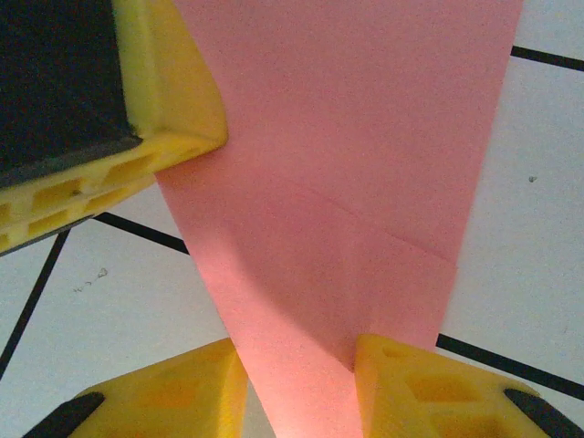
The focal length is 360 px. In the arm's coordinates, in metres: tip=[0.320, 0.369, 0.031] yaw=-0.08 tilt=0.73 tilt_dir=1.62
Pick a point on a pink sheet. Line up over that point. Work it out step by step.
Pink sheet: pixel (321, 225)
Where the gripper would land: (304, 351)
Offset right in the picture ≈ 0.006 m
Offset up in the picture ≈ 0.039 m
Picture right, in the arm's axes = (cos(yaw), sin(yaw)) = (cos(-0.08), sin(-0.08)) = (0.997, -0.080)
Picture up, in the arm's axes = (-sin(yaw), cos(yaw)) = (0.080, 0.997)
Move = offset right * picture right + offset up * picture up = 0.006 * (0.997, -0.080) + 0.039 * (0.080, 0.997) = (0.009, 0.038) m
Goal = tip + move = (0.320, 0.369) + (0.009, 0.038) = (0.329, 0.407) m
Distance to move = sqrt(0.009^2 + 0.038^2) = 0.039 m
Lined up already (within 0.02 m)? 0.039 >= 0.02, so no
